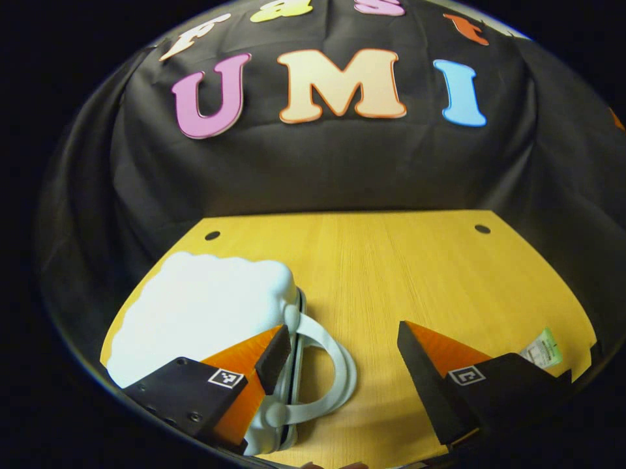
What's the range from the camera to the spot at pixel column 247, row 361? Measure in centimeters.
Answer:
The camera is 8.9 centimeters from the spot at pixel column 247, row 361.
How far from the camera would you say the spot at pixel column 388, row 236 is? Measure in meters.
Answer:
Its depth is about 0.503 meters.
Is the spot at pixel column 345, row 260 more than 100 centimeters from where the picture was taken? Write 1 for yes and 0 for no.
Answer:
0
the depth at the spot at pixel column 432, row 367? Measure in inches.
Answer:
2.8 inches from the camera.
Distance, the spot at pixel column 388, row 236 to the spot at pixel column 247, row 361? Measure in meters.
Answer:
0.478 meters or so.
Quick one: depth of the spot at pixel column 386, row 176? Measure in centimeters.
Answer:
The depth is 54.5 centimeters.
